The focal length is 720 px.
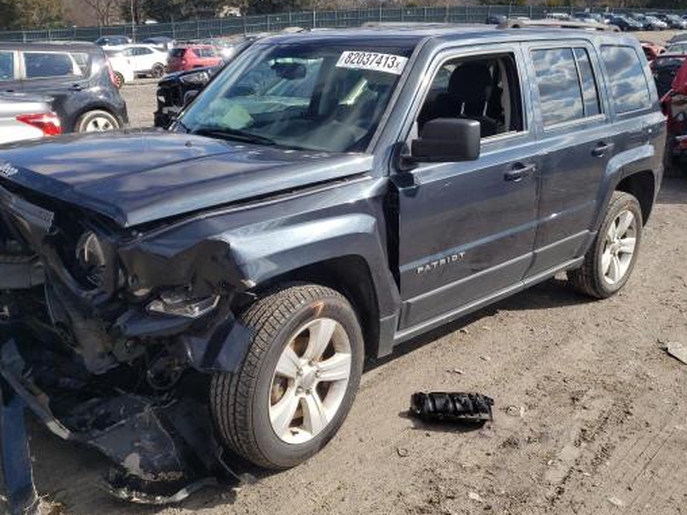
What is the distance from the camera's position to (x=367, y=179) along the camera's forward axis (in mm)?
3465

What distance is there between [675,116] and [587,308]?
5.41 meters

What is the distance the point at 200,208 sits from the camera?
2899 mm

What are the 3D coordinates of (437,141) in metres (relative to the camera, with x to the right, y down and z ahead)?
(0.44, -0.55, 3.41)

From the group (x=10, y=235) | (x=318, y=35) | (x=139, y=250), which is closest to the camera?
(x=139, y=250)

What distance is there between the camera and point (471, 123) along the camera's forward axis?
340cm

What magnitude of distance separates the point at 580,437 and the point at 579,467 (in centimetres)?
28

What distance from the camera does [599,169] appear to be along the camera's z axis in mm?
4958

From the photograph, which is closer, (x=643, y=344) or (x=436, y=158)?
(x=436, y=158)

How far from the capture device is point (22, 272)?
10.5ft

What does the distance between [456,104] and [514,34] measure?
0.54 metres

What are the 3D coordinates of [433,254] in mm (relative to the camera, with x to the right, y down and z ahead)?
(471, -15, 3799)

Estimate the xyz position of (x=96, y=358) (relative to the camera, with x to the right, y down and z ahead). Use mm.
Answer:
(-995, 408, 2912)

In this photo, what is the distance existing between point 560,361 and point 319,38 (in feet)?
8.15

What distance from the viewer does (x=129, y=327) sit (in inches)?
109

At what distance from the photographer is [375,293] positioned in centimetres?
353

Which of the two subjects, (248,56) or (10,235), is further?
(248,56)

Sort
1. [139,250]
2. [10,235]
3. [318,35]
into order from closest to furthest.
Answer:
1. [139,250]
2. [10,235]
3. [318,35]

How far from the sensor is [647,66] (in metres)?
5.54

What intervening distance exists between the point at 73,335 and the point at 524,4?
70.8 m

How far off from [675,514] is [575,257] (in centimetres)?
230

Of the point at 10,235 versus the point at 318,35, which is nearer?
the point at 10,235

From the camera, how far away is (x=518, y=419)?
12.7ft
